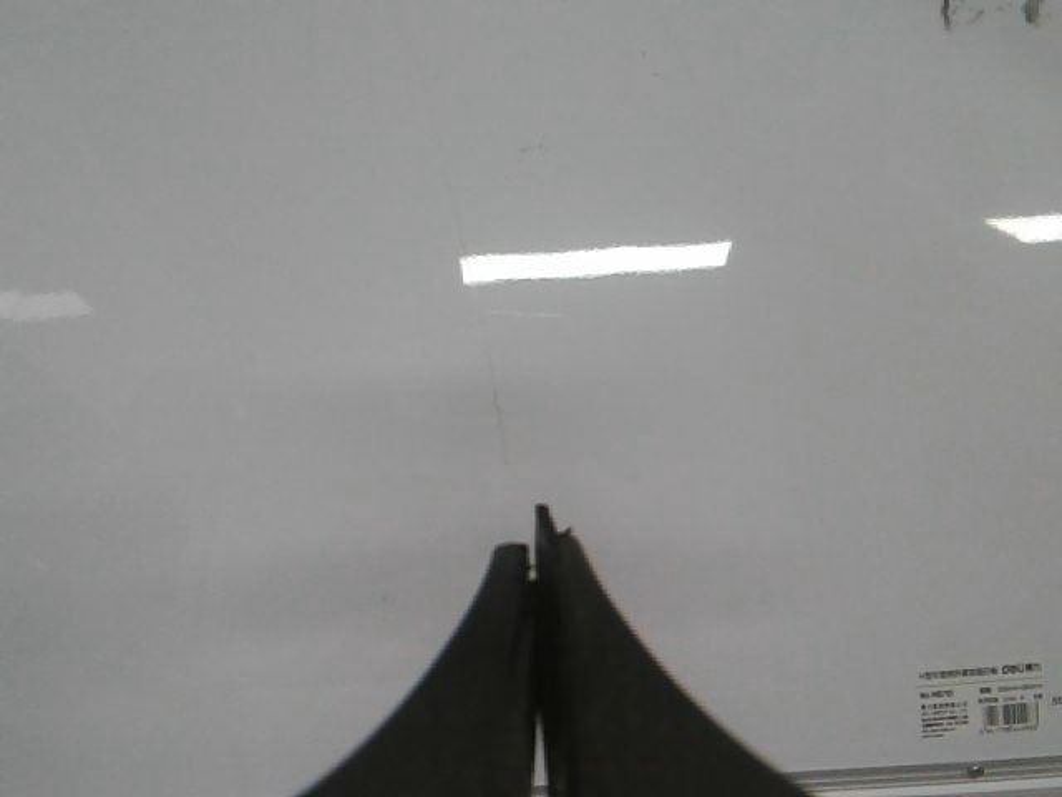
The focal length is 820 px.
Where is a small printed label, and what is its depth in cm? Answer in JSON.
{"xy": [964, 701], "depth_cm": 32.7}
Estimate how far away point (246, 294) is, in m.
0.311
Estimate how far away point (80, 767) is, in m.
0.330
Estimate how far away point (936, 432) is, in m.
0.312
